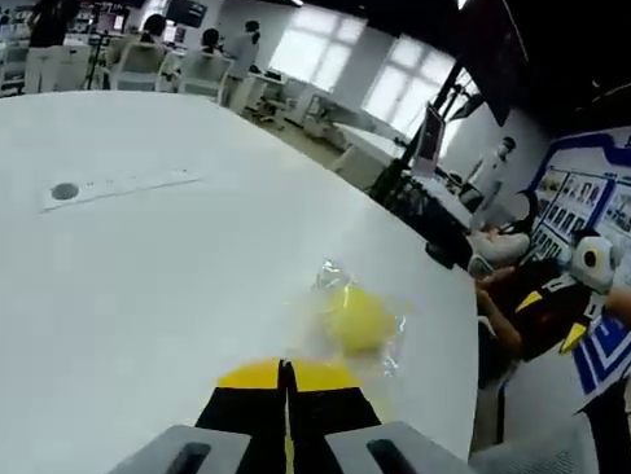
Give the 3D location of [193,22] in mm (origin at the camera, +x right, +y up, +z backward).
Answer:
(-1494, 2805, -2491)

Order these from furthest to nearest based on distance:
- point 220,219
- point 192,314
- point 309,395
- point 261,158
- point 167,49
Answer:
point 167,49 > point 261,158 > point 220,219 > point 192,314 > point 309,395

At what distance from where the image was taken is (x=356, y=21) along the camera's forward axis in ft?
12.874

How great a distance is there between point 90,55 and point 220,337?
323.8cm

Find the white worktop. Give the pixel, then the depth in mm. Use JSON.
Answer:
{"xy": [126, 297], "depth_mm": 207}

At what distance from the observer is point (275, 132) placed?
4.057 meters

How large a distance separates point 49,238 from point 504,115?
1376mm

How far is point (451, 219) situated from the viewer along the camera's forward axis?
0.737 meters

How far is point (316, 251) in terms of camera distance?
43.0cm

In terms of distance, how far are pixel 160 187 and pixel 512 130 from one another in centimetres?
488.9

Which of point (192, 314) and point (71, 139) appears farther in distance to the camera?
point (71, 139)

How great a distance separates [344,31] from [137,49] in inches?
157.85

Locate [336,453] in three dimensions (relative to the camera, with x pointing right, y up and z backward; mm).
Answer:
(6, -46, -45)

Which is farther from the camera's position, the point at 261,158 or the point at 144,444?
the point at 261,158

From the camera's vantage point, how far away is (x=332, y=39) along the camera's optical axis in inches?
165.35

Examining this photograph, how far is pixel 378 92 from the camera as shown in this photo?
13.927 feet

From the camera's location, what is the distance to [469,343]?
42.0 cm

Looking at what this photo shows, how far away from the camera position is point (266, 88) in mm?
4269
